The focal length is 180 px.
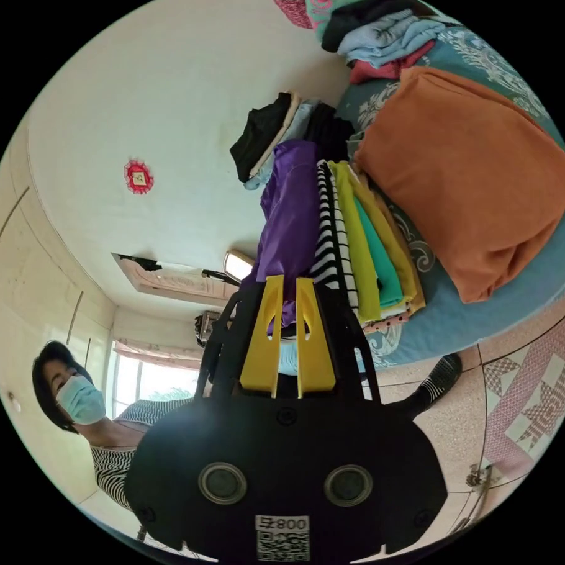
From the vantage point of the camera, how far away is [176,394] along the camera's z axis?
326.0 cm

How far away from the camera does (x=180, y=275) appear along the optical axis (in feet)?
8.116

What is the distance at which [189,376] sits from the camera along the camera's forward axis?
11.632 feet

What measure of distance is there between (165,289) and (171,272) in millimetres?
814

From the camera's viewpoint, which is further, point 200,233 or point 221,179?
point 200,233

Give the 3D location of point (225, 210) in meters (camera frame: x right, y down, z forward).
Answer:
(-0.500, -0.622, 1.400)

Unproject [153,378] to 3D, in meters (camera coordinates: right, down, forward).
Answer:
(-3.183, 2.320, 3.224)

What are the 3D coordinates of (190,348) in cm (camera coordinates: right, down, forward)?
(-220.3, 157.1, 371.1)

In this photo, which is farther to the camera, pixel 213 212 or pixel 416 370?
pixel 213 212

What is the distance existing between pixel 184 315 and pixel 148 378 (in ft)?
6.296

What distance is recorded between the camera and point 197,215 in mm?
1434

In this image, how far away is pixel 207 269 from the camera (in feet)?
7.170

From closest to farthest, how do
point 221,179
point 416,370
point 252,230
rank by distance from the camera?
point 416,370
point 221,179
point 252,230

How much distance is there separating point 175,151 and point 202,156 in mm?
216

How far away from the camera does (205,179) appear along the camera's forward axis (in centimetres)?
113.1

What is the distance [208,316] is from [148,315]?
6.295 ft

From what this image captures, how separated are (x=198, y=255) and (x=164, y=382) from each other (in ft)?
11.716

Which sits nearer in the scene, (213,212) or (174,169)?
(174,169)

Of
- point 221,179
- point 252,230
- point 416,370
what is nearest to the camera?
point 416,370

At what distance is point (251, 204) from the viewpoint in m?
1.358

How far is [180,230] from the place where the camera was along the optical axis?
1.571 metres

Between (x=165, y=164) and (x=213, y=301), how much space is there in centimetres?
262.1

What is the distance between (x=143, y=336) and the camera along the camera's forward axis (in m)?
3.376
